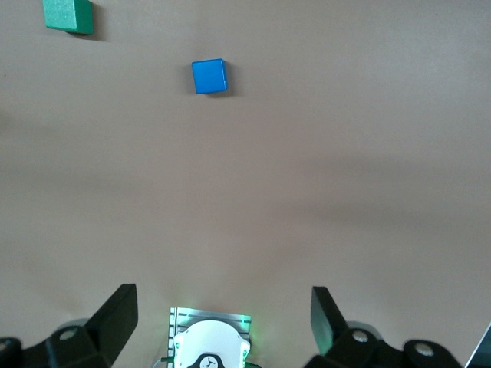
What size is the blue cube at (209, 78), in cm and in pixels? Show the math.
Actual span: about 5.0 cm
Edges: (208, 59), (211, 92)
Apparent span = sqrt((211 - 208)^2 + (92 - 59)^2) = 33 px
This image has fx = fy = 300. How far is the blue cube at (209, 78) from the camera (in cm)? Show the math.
Depth = focal length * actual span / apparent span = 300 * 5.0 / 33 = 45.5 cm
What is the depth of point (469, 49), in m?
0.502
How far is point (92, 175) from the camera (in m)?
0.589
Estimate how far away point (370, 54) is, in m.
0.506
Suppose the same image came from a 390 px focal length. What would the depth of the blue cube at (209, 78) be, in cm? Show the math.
Depth = focal length * actual span / apparent span = 390 * 5.0 / 33 = 59.1 cm
